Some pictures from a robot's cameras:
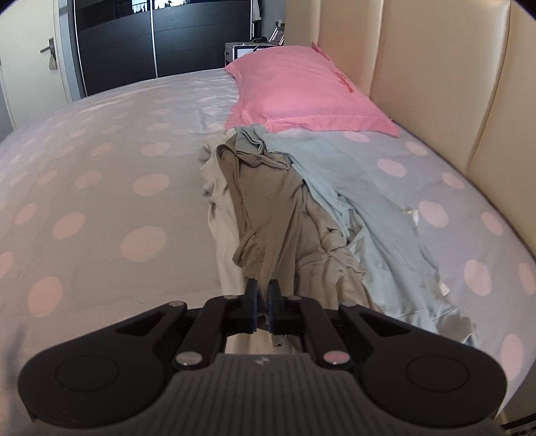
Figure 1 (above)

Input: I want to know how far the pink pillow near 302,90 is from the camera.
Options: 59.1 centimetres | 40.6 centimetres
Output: 59.1 centimetres
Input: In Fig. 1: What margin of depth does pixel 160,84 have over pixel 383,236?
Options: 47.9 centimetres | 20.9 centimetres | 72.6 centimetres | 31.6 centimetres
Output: 72.6 centimetres
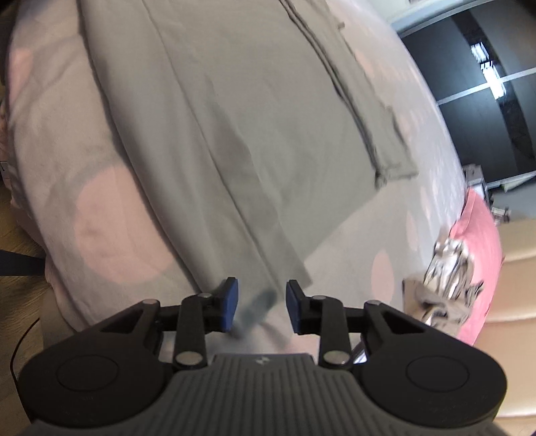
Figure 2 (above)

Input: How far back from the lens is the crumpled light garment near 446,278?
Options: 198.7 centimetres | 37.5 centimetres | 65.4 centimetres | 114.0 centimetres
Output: 37.5 centimetres
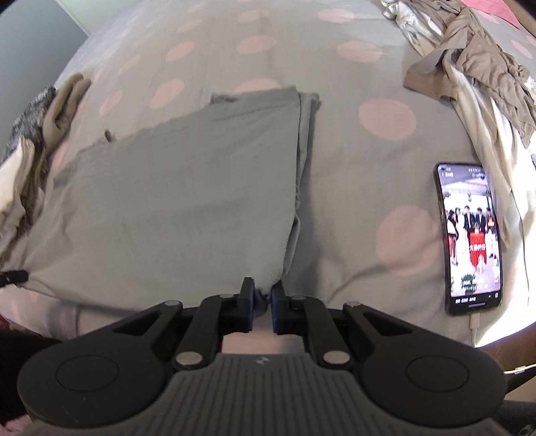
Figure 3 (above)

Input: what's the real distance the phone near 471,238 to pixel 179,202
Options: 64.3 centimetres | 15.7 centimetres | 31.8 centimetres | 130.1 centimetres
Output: 31.8 centimetres
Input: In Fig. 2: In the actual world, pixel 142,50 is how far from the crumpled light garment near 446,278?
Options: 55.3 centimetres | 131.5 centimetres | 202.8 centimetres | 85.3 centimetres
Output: 55.3 centimetres
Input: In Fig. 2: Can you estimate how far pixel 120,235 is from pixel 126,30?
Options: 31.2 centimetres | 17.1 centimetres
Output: 17.1 centimetres
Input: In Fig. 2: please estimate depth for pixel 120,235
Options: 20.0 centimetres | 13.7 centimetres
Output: 13.7 centimetres
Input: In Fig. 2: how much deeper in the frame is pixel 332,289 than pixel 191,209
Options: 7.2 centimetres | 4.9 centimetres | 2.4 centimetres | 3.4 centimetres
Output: 7.2 centimetres
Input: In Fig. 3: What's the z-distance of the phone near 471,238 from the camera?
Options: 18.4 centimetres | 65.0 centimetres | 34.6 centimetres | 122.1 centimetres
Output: 18.4 centimetres
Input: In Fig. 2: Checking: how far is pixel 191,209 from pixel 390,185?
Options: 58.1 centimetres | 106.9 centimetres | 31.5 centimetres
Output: 31.5 centimetres
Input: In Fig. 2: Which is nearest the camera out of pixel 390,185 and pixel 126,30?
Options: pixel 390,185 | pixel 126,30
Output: pixel 126,30
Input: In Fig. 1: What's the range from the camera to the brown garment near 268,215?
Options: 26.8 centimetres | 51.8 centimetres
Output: 26.8 centimetres
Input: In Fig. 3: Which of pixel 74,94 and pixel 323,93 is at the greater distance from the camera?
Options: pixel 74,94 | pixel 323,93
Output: pixel 74,94
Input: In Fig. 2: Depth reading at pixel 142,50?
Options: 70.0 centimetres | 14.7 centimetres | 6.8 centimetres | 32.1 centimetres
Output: 14.7 centimetres
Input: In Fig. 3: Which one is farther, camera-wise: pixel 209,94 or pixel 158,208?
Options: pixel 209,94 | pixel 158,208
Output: pixel 209,94
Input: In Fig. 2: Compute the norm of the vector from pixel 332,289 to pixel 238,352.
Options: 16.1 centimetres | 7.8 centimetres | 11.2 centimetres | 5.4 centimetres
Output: 11.2 centimetres
